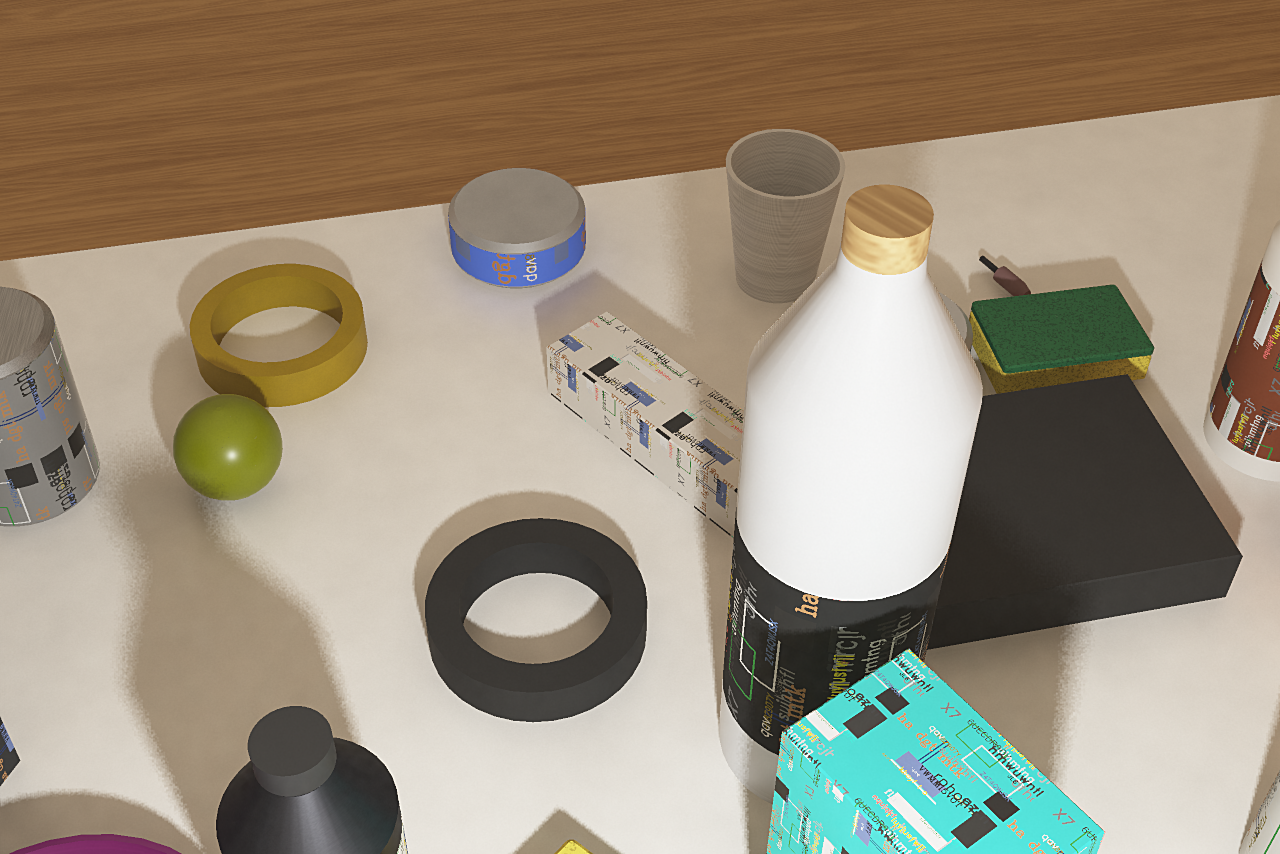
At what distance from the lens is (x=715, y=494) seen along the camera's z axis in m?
0.850

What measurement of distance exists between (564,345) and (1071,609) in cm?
30.9

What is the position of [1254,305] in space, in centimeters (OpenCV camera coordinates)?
(32.0, -6.3, 84.5)

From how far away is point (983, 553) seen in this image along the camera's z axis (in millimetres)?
809

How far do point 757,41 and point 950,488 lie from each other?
6.014ft

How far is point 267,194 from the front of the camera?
2.075m

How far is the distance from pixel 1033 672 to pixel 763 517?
0.798ft

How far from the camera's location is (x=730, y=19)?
7.831 feet

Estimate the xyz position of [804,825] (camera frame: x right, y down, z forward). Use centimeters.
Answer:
(6.1, 14.7, 59.8)

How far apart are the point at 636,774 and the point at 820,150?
40.6 centimetres

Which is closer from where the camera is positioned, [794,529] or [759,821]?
[794,529]

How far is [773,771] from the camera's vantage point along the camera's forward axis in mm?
727

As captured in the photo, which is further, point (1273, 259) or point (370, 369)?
point (370, 369)

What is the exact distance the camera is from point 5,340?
2.623ft

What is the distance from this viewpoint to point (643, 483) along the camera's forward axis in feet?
2.908

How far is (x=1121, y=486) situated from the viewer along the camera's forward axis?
0.842 meters

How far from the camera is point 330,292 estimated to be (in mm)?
964

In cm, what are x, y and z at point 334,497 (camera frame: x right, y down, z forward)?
(-16.5, 3.8, 87.7)

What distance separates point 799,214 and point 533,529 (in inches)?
9.90

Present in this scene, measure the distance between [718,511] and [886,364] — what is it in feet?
0.986

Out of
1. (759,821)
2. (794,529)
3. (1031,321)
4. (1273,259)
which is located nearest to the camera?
(794,529)

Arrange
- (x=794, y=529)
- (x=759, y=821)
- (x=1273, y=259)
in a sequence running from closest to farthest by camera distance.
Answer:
1. (x=794, y=529)
2. (x=759, y=821)
3. (x=1273, y=259)
